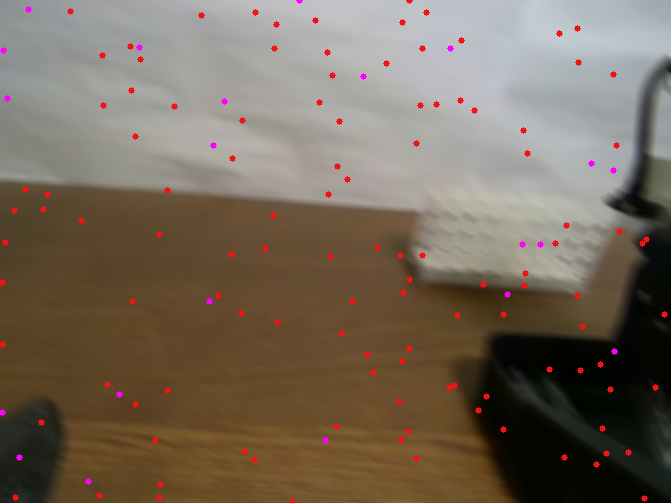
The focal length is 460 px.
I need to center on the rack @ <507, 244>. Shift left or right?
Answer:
Right.
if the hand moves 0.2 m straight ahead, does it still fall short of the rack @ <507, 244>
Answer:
Yes.
